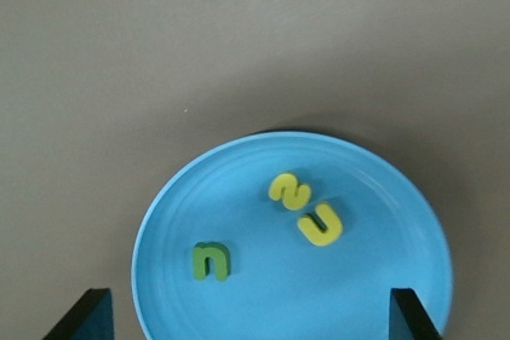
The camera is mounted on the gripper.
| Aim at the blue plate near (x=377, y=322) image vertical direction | down |
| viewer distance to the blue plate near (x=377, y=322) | 30.6 centimeters |
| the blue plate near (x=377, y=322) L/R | right |
